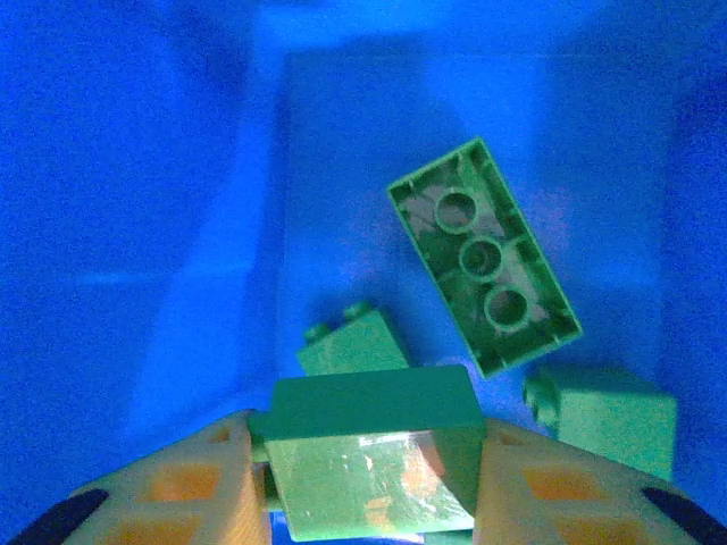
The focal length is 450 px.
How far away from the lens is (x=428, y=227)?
146mm

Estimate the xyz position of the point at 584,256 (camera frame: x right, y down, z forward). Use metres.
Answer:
(0.071, -0.007, 0.144)

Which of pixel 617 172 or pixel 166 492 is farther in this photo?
pixel 617 172

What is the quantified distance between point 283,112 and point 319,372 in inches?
3.53

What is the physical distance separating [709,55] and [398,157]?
91 mm

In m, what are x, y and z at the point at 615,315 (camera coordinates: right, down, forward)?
(0.081, 0.012, 0.143)

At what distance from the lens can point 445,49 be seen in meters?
0.144

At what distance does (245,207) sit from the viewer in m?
0.136

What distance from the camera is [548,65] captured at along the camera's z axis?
142mm

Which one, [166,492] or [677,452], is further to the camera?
[677,452]

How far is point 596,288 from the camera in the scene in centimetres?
14.4

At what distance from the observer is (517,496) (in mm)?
61

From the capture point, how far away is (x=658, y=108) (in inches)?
5.43

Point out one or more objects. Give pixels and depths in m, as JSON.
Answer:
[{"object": "green brick", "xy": [369, 477], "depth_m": 0.078}]

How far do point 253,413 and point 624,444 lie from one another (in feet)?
0.347

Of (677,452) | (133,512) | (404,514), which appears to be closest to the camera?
(133,512)

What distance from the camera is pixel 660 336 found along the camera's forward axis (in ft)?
0.456

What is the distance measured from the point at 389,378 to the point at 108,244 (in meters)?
0.061
